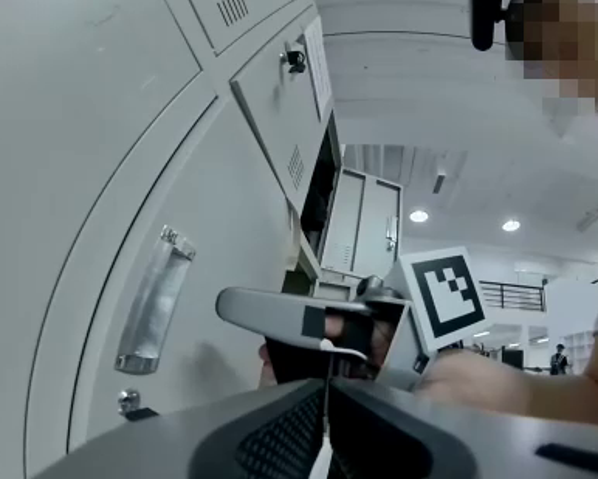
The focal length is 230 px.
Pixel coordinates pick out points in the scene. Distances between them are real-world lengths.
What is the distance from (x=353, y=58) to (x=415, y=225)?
199.02 inches

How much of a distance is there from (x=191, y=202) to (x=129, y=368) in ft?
0.472

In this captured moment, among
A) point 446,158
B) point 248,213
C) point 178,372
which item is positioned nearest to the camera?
point 178,372

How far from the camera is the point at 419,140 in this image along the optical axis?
4.930 ft

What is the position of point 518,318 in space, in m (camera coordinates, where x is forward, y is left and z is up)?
(4.266, -5.576, -1.883)

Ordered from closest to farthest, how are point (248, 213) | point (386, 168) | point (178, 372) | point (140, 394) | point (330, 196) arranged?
point (140, 394) < point (178, 372) < point (248, 213) < point (330, 196) < point (386, 168)

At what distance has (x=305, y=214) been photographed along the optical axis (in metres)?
0.690

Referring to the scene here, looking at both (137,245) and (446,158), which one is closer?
(137,245)

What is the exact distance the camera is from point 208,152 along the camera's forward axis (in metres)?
0.223

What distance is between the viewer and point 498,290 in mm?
4745

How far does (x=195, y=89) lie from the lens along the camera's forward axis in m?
0.197

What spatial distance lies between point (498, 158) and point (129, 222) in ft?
16.848

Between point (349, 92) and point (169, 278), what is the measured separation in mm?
1868

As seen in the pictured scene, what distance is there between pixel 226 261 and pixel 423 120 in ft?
5.794

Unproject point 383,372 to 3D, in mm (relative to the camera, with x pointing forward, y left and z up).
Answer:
(112, -46, -74)

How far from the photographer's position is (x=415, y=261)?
14.4 centimetres

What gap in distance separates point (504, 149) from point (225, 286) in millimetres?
1984

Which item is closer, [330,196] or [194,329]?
[194,329]

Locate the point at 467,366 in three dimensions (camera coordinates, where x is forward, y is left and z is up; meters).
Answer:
(0.127, -0.120, -0.089)

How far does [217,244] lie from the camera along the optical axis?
244mm

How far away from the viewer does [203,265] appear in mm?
223

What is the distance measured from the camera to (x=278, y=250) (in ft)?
1.287

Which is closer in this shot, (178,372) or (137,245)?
(137,245)
